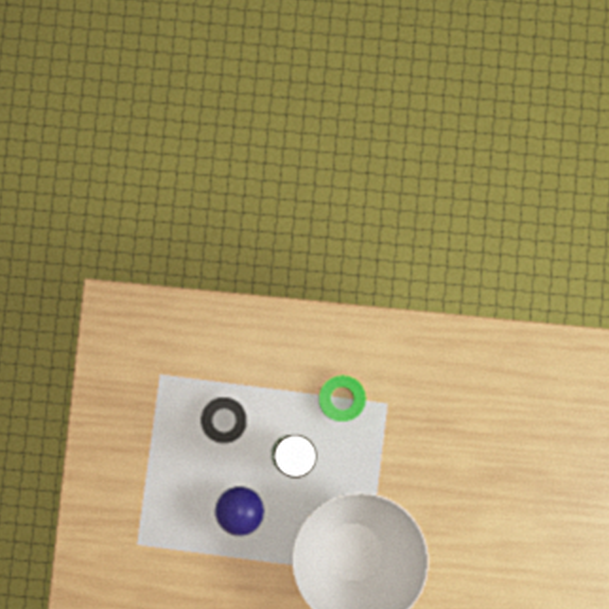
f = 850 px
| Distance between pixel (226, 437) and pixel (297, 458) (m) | 0.149 m |
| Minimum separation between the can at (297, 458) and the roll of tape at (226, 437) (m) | 0.044 m |
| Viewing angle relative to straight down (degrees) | 10° |
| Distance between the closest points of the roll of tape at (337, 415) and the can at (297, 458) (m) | 0.046 m |
